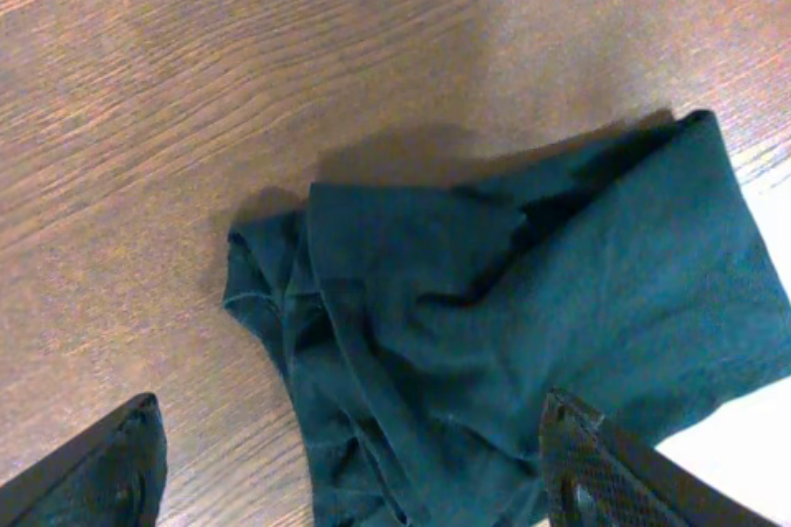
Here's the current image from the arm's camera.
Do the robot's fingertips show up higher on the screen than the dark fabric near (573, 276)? No
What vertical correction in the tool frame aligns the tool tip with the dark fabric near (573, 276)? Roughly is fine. Down by 65 mm
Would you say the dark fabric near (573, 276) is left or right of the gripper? Right
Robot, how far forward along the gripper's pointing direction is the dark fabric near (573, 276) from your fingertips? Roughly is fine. ~158 mm
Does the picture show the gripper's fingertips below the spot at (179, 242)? Yes
